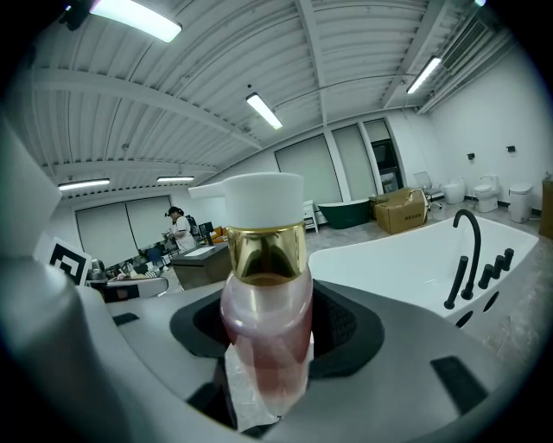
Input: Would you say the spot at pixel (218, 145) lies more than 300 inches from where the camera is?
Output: nope
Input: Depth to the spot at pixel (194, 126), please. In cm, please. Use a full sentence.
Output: Along the camera's viewing axis, the spot at pixel (194, 126) is 189.5 centimeters out.
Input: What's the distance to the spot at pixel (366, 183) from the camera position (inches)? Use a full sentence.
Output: The depth of the spot at pixel (366, 183) is 120.6 inches.
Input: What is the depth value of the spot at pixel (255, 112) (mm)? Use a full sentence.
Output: Measured from the camera, the spot at pixel (255, 112) is 2116 millimeters away.
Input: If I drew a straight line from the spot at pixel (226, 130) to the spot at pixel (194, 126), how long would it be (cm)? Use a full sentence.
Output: The distance separating the spot at pixel (226, 130) and the spot at pixel (194, 126) is roughly 61.9 centimeters.
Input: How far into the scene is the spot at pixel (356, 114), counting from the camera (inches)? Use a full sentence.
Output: In this image, the depth of the spot at pixel (356, 114) is roughly 97.0 inches.
